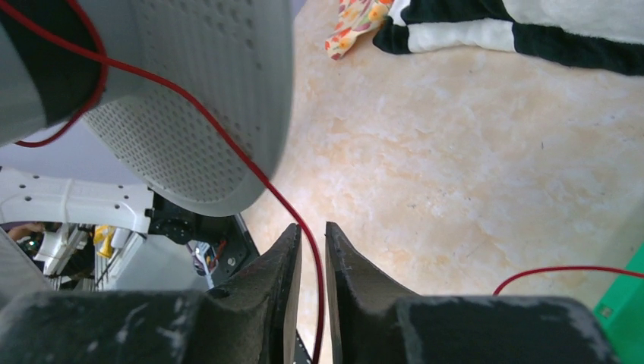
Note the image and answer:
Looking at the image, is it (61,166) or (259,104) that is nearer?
(259,104)

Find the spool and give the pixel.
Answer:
(629, 318)

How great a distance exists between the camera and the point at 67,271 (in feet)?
4.22

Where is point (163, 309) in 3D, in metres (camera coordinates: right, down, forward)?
(-0.016, 0.012, 0.032)

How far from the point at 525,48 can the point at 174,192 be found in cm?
37.1

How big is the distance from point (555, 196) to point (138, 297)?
354mm

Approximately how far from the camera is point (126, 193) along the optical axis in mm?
491

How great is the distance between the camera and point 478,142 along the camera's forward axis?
36.1 cm

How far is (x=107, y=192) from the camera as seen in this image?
1.572ft

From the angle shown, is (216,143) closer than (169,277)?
Yes

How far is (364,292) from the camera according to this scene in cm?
7.4

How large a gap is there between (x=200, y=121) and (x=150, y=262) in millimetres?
780

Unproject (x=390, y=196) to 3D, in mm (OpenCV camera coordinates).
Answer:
(86, 15, 415)

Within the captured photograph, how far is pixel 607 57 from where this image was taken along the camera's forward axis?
0.28 meters

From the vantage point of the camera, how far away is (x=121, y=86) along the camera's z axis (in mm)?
135

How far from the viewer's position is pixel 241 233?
58.5 cm

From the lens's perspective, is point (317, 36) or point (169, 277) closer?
point (317, 36)

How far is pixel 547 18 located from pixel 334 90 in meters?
0.31
